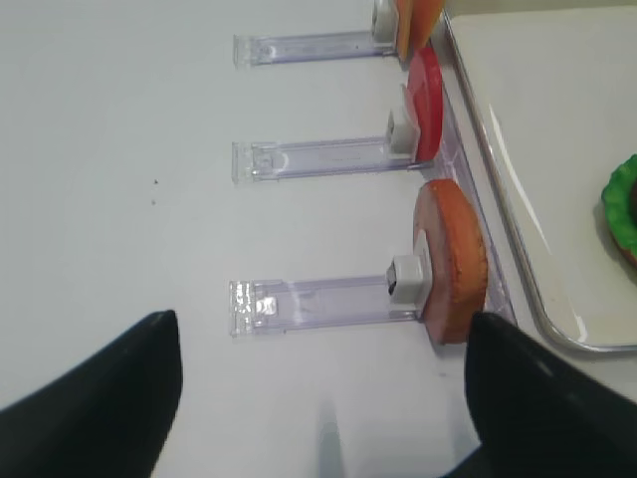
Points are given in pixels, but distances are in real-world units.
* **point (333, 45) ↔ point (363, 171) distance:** 15.6 centimetres
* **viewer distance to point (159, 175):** 39.4 centimetres
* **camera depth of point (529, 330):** 31.9 centimetres
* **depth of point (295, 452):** 28.5 centimetres
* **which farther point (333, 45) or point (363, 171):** point (333, 45)
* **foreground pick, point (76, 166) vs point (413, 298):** point (413, 298)
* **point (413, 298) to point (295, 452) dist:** 11.5 centimetres
